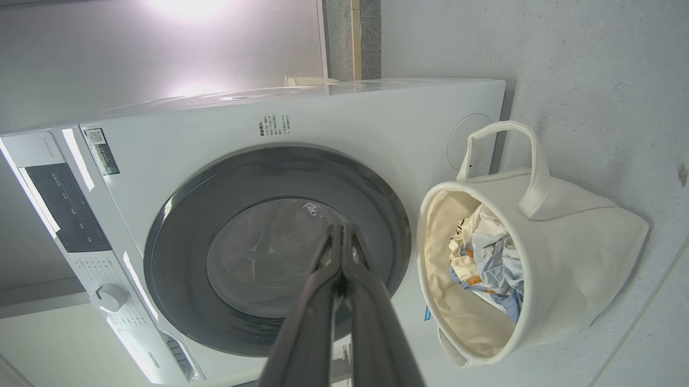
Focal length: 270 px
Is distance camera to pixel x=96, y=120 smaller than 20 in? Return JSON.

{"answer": true}

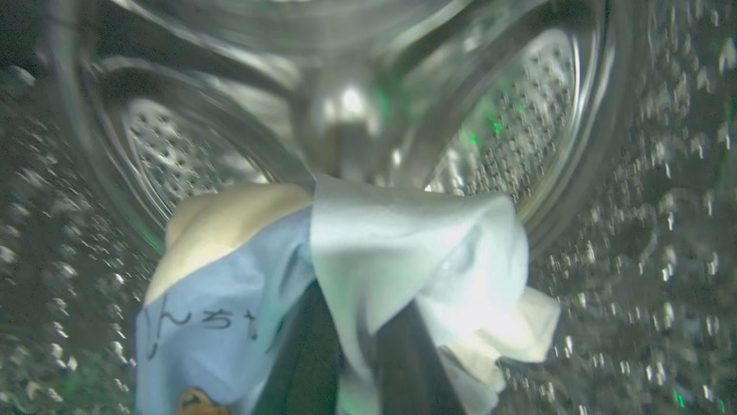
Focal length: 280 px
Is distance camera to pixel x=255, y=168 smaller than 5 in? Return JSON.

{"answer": false}

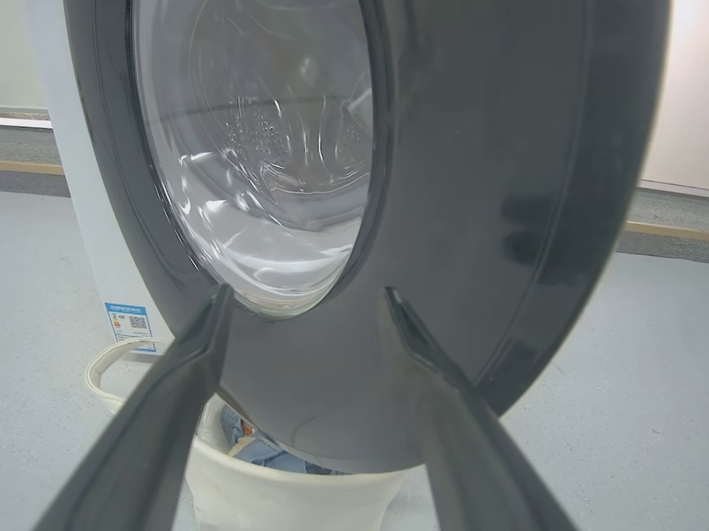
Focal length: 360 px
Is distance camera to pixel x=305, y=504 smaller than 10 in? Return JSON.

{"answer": false}

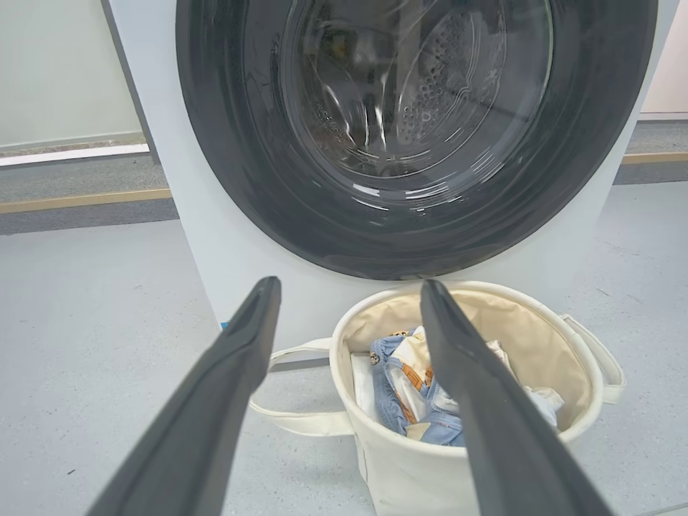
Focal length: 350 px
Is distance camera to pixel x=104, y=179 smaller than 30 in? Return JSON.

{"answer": false}

